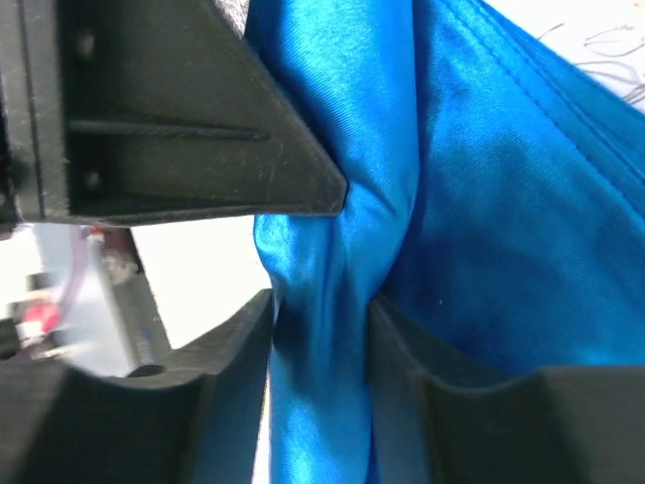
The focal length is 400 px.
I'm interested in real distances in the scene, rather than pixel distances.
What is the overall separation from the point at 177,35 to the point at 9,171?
49mm

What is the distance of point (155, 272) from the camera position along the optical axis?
0.30m

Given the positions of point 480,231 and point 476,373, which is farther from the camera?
point 480,231

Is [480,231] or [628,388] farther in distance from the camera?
[480,231]

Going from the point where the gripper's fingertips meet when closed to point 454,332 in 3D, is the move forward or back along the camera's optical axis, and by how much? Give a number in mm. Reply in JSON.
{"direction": "back", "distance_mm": 21}

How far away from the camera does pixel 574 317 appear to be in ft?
0.33

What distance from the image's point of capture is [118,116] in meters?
0.09

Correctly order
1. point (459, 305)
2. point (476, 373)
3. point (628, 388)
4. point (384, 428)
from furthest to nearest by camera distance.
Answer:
point (459, 305) → point (384, 428) → point (476, 373) → point (628, 388)

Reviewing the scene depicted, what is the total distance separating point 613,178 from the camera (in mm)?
90

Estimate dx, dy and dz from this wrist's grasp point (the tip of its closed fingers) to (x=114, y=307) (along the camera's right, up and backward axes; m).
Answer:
(-0.213, -0.043, -0.255)

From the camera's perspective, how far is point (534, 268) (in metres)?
0.11

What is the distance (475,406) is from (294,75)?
98mm

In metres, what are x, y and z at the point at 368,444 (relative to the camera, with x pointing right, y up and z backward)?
(0.016, -0.071, -0.141)

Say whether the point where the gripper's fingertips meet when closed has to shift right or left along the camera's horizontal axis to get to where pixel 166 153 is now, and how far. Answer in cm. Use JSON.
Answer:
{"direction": "left", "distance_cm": 4.0}

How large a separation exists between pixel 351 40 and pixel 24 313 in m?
0.89

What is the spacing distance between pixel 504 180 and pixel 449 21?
47 mm

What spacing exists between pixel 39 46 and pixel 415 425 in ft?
0.32

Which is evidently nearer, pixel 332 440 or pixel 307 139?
pixel 307 139

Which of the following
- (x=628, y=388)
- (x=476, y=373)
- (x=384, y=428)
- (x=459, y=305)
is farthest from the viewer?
(x=459, y=305)

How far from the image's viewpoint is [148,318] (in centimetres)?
33.8

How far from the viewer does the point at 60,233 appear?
0.51 metres

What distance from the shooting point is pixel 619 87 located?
0.09 m

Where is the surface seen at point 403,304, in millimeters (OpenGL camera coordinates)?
(28, -20, -138)

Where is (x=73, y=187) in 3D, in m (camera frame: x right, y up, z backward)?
(-0.060, 0.014, -0.094)

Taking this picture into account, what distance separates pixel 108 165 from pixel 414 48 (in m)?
0.09

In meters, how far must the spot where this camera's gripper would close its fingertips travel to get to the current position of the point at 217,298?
0.11

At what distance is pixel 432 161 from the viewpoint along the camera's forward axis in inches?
4.77
